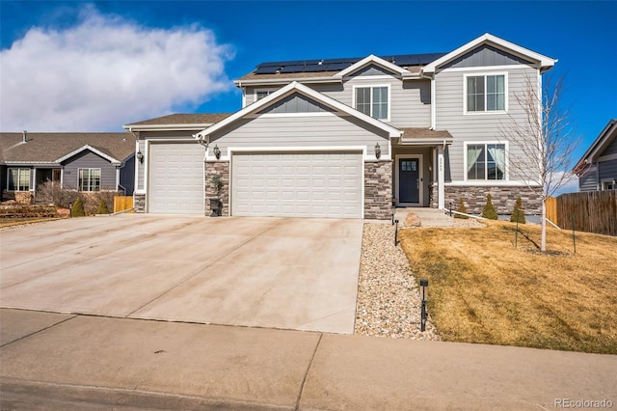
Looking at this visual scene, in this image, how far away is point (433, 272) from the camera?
6.65m

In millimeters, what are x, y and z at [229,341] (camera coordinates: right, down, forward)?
(-967, 1668, 4312)

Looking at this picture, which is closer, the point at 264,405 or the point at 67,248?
the point at 264,405

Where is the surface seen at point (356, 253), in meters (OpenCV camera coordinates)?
(1.11, 1.11, 8.17)

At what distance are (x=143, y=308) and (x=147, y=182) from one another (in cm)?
1156

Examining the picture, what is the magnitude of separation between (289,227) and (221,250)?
3083mm

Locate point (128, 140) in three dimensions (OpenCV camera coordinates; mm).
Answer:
(-14581, -5277, 28406)

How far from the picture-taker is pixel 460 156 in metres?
15.7

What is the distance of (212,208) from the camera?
1359cm

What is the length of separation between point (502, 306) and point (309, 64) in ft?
58.9

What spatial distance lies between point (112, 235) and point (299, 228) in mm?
5521

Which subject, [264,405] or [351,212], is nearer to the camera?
[264,405]

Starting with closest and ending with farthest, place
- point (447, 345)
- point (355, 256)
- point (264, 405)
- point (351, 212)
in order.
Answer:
point (264, 405), point (447, 345), point (355, 256), point (351, 212)

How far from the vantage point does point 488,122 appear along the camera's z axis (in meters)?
15.5

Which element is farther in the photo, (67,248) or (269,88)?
(269,88)

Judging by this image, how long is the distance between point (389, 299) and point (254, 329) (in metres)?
2.29

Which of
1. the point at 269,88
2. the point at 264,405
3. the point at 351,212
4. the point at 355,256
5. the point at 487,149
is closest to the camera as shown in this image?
the point at 264,405

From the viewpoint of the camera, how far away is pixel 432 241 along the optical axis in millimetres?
8680

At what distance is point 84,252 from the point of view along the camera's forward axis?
8.46 metres

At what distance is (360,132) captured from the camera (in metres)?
13.0

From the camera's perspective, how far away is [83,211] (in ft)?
56.3

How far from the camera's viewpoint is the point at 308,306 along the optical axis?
214 inches

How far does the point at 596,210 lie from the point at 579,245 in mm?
4657
